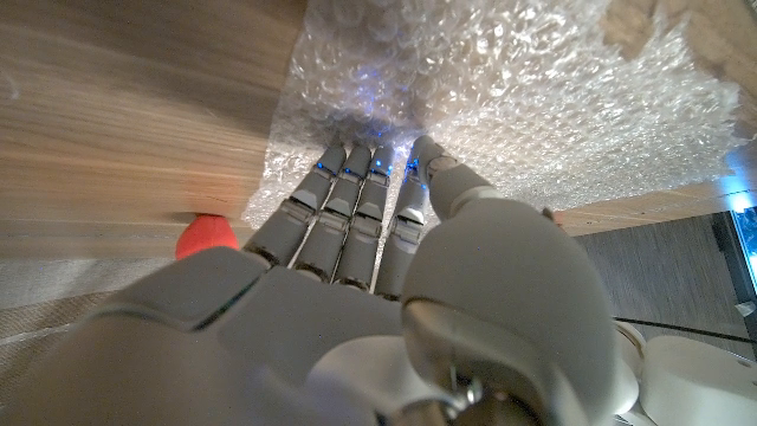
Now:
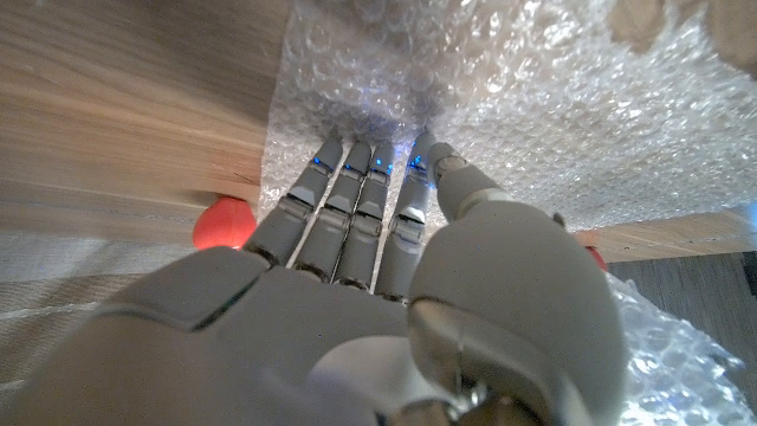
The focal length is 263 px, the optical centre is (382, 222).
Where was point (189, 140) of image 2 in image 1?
[161, 175]
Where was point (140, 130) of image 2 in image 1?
[115, 172]
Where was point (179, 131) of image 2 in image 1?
[150, 170]
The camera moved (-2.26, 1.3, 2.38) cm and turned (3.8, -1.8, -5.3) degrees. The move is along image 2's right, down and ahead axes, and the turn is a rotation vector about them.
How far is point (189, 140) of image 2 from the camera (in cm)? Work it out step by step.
Same point in image 1: (161, 175)
Lens distortion: small
With the camera's turn undone = (161, 175) rotated by (-3.8, 1.8, 5.3) degrees = (181, 175)
Parallax in y = 175 - 140 = 35 px
Pixels from centre = 175 - 222 = -47 px
Depth = (focal length * move down - pixels from centre * move ahead) / parallax = (263 * 1.3 - (-47) * 2.38) / 35 = (341.9 - (-111.86)) / 35 = 453.76 / 35 = 13.0 cm
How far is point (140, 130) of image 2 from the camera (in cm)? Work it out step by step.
Same point in image 1: (115, 172)
Lens distortion: small
With the camera's turn undone = (115, 172) rotated by (-3.8, 1.8, 5.3) degrees = (139, 168)
Parallax in y = 168 - 130 = 38 px
Pixels from centre = 168 - 222 = -54 px
Depth = (focal length * move down - pixels from centre * move ahead) / parallax = (263 * 1.3 - (-54) * 2.38) / 38 = (341.9 - (-128.52)) / 38 = 470.42 / 38 = 12.4 cm
